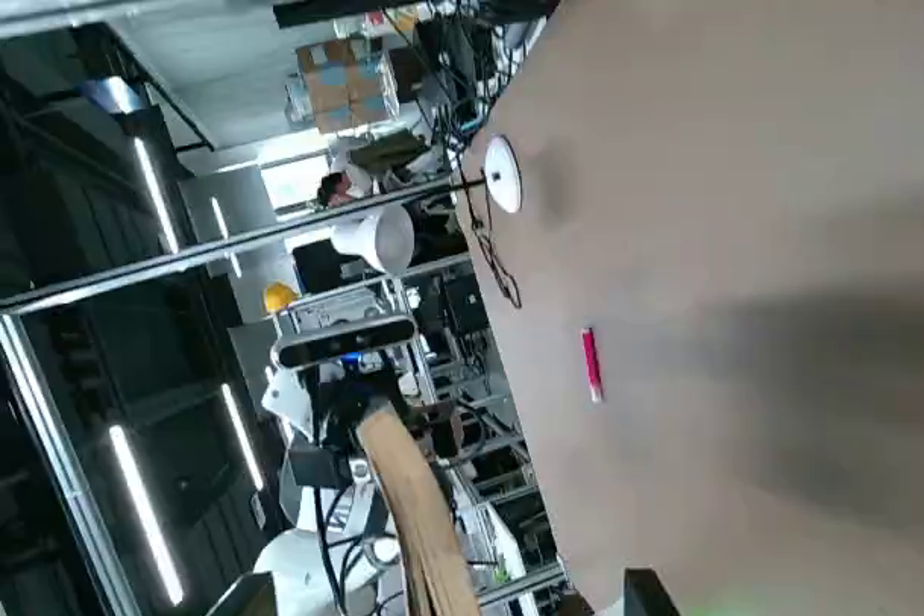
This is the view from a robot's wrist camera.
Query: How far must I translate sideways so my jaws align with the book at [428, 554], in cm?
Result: 1.2 cm to the left, approximately.
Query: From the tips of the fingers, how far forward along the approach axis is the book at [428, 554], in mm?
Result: 49 mm along the approach axis.
